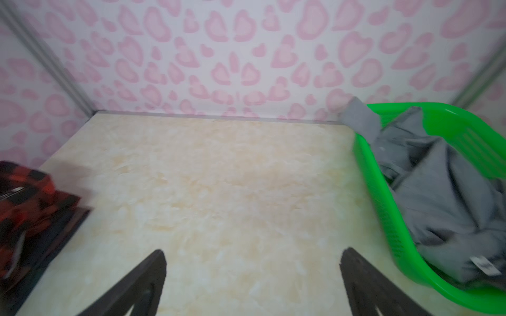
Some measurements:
The crumpled grey shirt near 443,197: how far in front of the fingers, along the direction the hand points (centimetres)? Answer: 19.4 centimetres
With 25 centimetres more along my pointing direction, would I still be short of the green basket near 383,205? Answer: No
Sideways move to line up with the green basket near 383,205, please. (Unit: centimetres) Answer: 22.8 centimetres to the right
